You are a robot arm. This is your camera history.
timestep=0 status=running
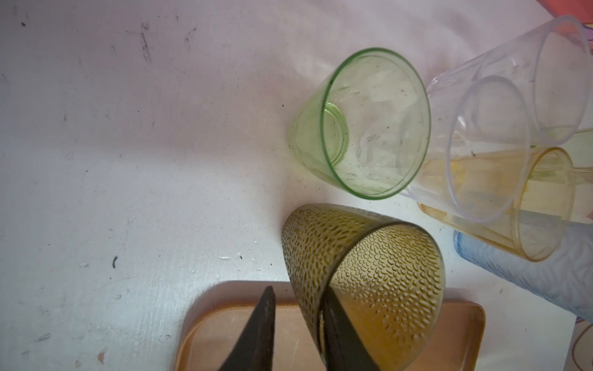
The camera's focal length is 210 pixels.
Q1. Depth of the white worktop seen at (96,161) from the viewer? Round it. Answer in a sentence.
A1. In camera coordinates, the white worktop seen at (96,161) has a depth of 13 cm.

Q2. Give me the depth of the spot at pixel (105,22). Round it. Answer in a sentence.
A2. The spot at pixel (105,22) sits 12 cm from the camera.

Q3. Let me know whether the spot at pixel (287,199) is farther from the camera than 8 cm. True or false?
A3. True.

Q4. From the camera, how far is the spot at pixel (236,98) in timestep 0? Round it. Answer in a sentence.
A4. The camera's distance to the spot at pixel (236,98) in timestep 0 comes out to 15 cm.

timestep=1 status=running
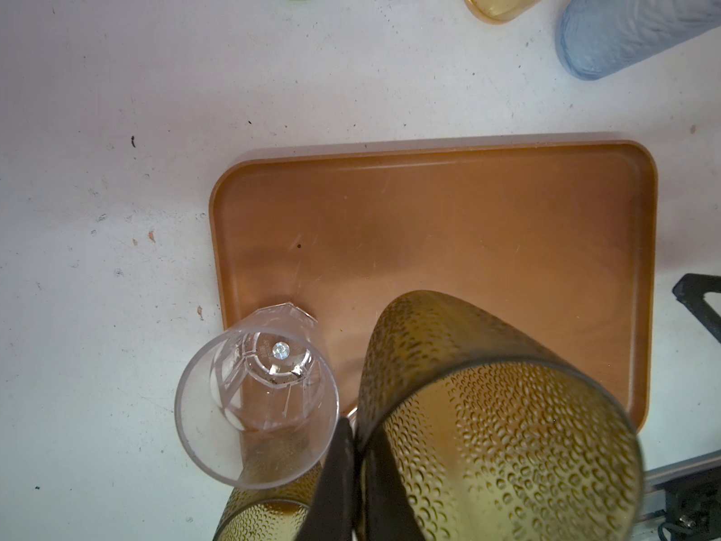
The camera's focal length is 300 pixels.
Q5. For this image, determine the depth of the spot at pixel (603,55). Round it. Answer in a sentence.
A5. From where the picture was taken, the spot at pixel (603,55) is about 23 cm away.

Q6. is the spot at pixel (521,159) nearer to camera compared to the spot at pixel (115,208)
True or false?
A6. False.

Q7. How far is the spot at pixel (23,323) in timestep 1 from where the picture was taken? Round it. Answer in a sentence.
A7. The spot at pixel (23,323) in timestep 1 has a depth from the camera of 22 cm.

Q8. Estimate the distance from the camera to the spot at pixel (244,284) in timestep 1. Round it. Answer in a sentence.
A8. The depth at the spot at pixel (244,284) in timestep 1 is 23 cm.

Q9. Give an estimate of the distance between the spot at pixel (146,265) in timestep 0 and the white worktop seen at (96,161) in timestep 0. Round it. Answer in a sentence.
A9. In the real scene, the spot at pixel (146,265) in timestep 0 and the white worktop seen at (96,161) in timestep 0 are separated by 7 cm, point to point.

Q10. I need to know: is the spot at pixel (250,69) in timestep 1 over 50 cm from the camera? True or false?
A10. False.

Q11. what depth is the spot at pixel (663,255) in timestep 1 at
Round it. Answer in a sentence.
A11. From the lens, the spot at pixel (663,255) in timestep 1 is about 30 cm away.

